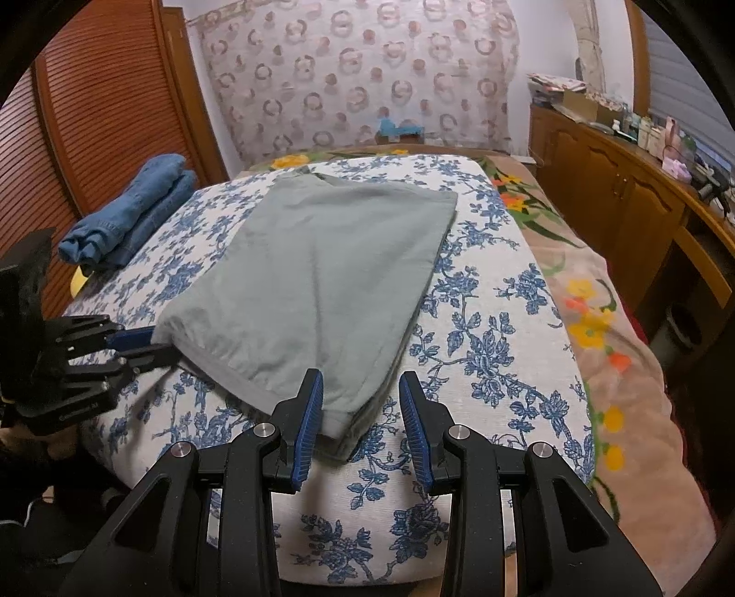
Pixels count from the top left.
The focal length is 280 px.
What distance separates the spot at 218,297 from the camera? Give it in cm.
21.5 centimeters
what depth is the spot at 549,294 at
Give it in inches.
7.2 inches
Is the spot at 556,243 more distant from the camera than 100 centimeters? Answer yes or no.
no
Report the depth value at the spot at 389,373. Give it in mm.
156 millimeters
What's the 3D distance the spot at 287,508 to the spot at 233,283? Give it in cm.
18.4 centimeters
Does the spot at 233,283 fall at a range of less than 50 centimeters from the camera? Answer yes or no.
yes
